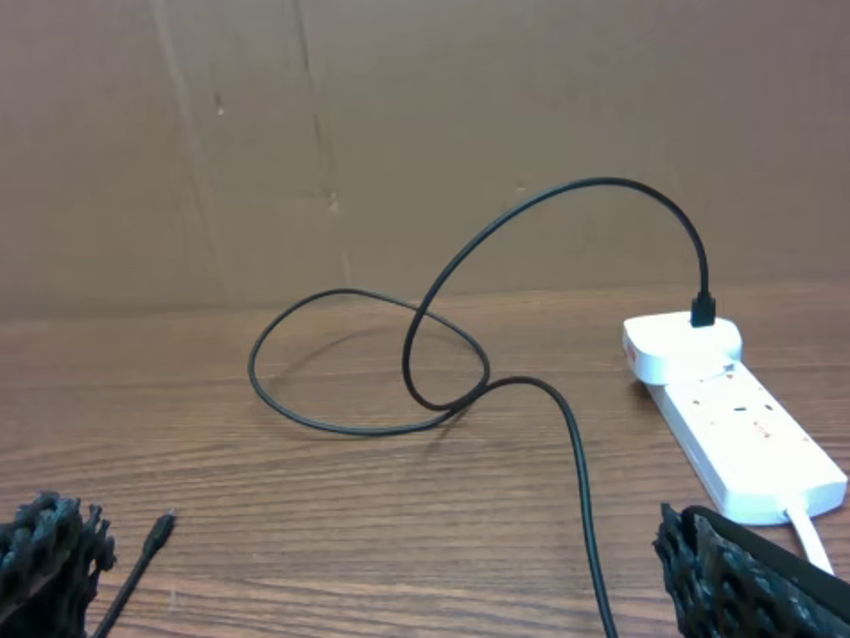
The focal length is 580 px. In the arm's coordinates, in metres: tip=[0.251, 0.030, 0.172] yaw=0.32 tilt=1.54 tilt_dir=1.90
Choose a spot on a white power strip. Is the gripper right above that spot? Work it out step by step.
White power strip: at (773, 481)
Where the gripper would land: below the picture
Error right in the picture ~ 0.182 m
Error up in the picture ~ 0.167 m
Picture right, in the arm's axes = (cos(yaw), sin(yaw)) = (cos(0.32), sin(0.32)) = (0.949, 0.315)
Picture up, in the arm's axes = (-sin(yaw), cos(yaw)) = (-0.315, 0.949)
Move = error right * picture right + error up * picture up = 0.182 * (0.949, 0.315) + 0.167 * (-0.315, 0.949) = (0.120, 0.216) m
New position = tip + move = (0.251, 0.030) + (0.120, 0.216) = (0.371, 0.246) m
Distance to move = sqrt(0.120**2 + 0.216**2) = 0.247 m
Lined up (within 0.02 m)? 0.247 >= 0.02, so no
